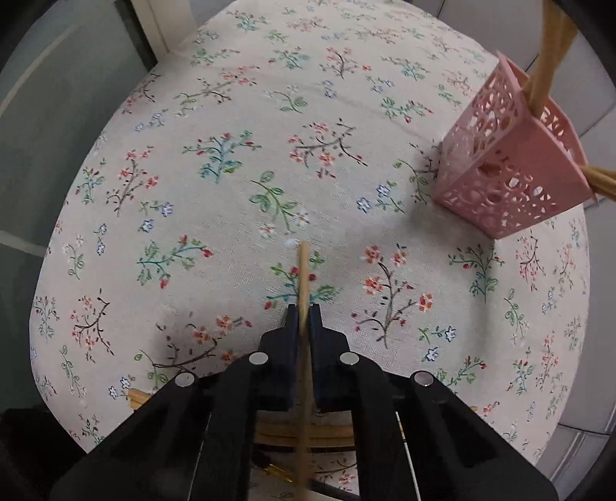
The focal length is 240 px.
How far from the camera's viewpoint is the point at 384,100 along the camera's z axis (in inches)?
6.36

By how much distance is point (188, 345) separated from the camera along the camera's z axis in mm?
118

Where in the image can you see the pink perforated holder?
(508,169)

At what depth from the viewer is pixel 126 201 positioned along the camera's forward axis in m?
0.135

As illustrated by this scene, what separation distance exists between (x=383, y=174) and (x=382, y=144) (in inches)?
1.05

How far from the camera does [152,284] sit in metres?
0.124

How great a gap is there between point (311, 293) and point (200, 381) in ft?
0.253

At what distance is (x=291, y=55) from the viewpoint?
0.557 feet

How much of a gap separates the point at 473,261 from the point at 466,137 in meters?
0.083

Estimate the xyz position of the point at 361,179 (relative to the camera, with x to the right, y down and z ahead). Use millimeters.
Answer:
(36, -48, 144)

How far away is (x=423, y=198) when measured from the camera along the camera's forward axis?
0.468 feet

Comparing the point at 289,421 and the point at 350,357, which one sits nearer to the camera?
the point at 350,357

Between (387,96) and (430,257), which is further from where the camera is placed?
(387,96)

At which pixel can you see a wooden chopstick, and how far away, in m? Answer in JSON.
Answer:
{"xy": [303, 270], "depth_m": 0.129}

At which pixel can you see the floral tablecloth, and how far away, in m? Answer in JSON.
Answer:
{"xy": [231, 162], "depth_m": 0.143}

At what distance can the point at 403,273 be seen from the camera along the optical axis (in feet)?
0.429

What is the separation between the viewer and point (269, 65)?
0.544 ft

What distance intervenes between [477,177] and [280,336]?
12.9 cm

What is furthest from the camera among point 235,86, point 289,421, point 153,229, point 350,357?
point 235,86

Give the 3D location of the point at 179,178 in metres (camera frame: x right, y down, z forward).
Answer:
(-0.086, -0.053, 0.140)
